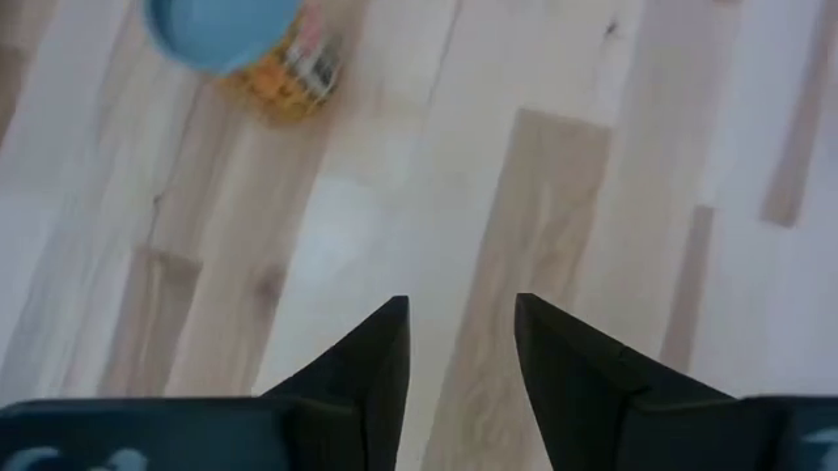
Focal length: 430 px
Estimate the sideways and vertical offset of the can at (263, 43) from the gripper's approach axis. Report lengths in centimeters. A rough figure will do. left 7 and up 7
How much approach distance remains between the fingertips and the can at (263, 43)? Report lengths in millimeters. 79
